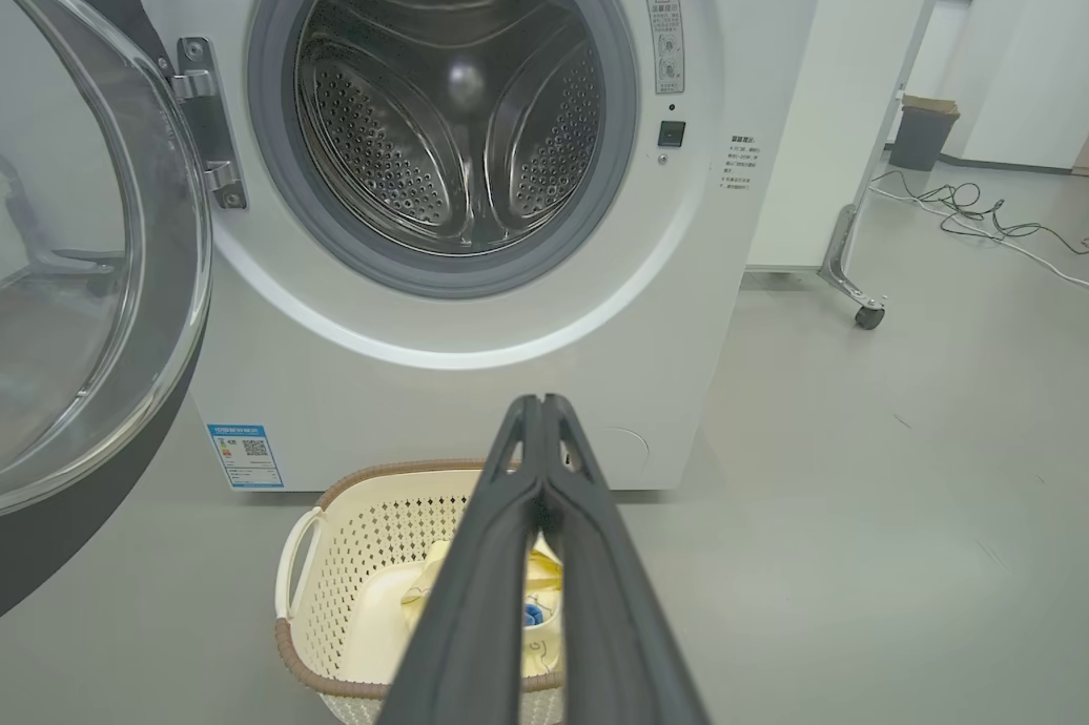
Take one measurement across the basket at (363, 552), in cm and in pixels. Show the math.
Real span ≈ 22.1 cm
Edges: (307, 685), (401, 465)
Span in the image = √((401 − 307)² + (685 − 465)²) = 239 px
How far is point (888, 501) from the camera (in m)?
0.73
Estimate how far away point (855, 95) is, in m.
1.07
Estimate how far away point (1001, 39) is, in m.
2.49
